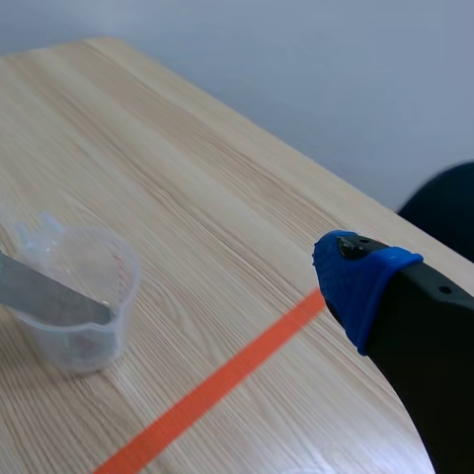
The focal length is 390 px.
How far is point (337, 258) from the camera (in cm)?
10.4
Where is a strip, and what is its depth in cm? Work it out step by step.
Position in the image: (169, 427)
Endpoints: (204, 379), (220, 398)
Size in pixels = sqrt((220 - 204)**2 + (398 - 379)**2) = 25 px
Real size ~ 1.9 cm
Distance = focal length * real size / size in pixels = 390 * 1.9 / 25 = 29.6 cm
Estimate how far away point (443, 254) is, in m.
0.446
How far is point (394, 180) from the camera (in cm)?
110.1
